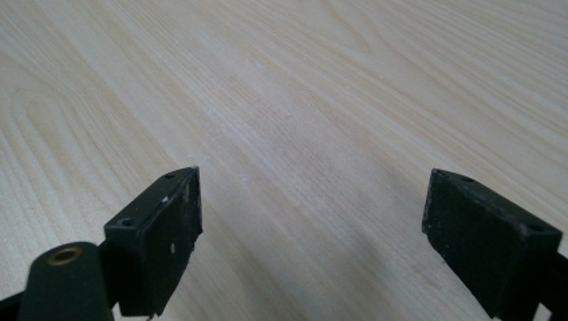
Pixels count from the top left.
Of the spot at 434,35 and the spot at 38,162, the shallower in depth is the spot at 38,162.
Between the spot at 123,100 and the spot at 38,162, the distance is forty-nine millimetres.
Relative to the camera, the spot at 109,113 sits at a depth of one hundred fifty-one millimetres.
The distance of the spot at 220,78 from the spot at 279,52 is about thirty-nine millimetres.
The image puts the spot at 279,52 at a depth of one hundred seventy-five millimetres.
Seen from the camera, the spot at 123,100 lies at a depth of one hundred fifty-five millimetres.
